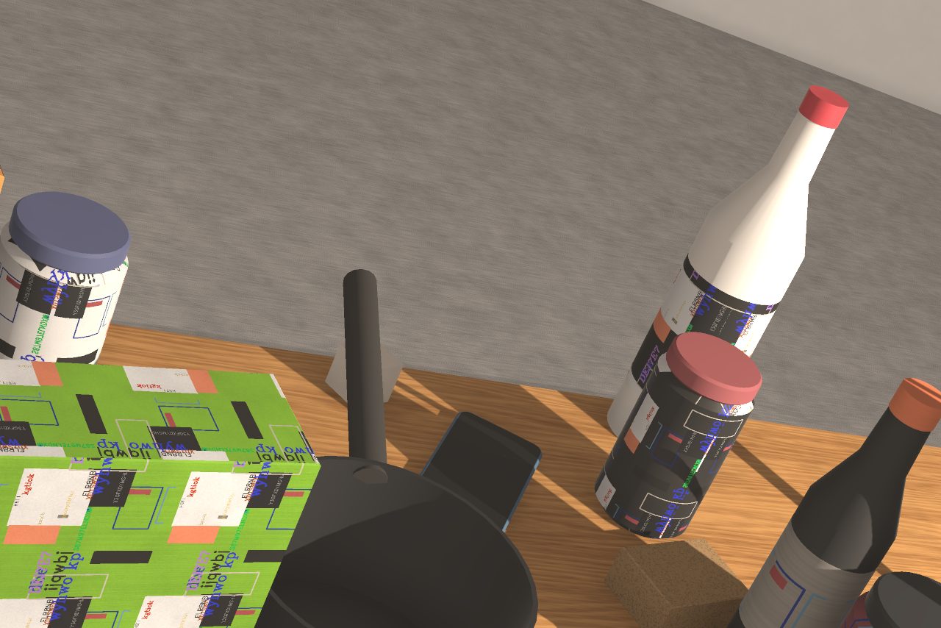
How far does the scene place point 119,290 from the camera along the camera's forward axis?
1.076 m

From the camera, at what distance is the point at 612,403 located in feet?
4.353

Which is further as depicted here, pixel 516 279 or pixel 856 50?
pixel 856 50

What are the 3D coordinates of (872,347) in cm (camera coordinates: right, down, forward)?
(74.1, 6.2, 316.2)

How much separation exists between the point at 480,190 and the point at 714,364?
6.430 feet

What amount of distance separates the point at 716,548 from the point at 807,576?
0.592 feet

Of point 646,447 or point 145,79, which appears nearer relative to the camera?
point 646,447

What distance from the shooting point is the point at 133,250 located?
8.144 ft

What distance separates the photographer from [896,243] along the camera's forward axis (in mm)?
3656

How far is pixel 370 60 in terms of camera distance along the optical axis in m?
3.421

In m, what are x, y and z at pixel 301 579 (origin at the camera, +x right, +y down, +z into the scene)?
(-0.100, 0.158, 1.022)

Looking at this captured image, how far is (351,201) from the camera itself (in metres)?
2.870

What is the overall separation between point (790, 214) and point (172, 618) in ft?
1.990

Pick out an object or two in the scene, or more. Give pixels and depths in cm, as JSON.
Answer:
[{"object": "bottle", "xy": [843, 523], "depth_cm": 103.1}]

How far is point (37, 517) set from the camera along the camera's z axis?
0.700m

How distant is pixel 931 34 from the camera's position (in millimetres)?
4482

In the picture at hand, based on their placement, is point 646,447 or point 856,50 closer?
point 646,447

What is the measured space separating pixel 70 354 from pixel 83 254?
0.237 feet
